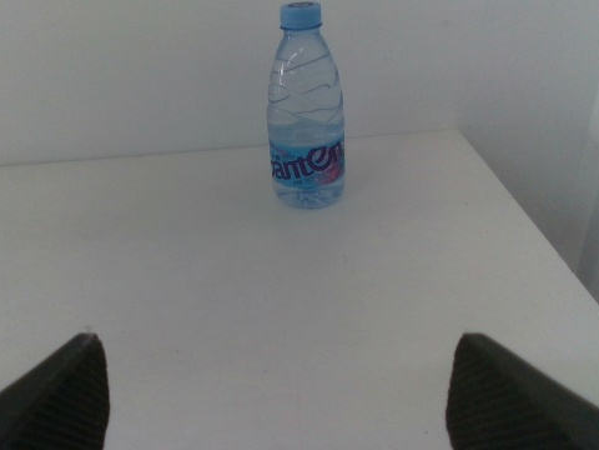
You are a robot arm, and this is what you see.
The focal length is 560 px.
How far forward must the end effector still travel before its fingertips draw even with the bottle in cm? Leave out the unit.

35.1

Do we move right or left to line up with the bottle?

right

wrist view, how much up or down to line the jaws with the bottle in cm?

1.3 up

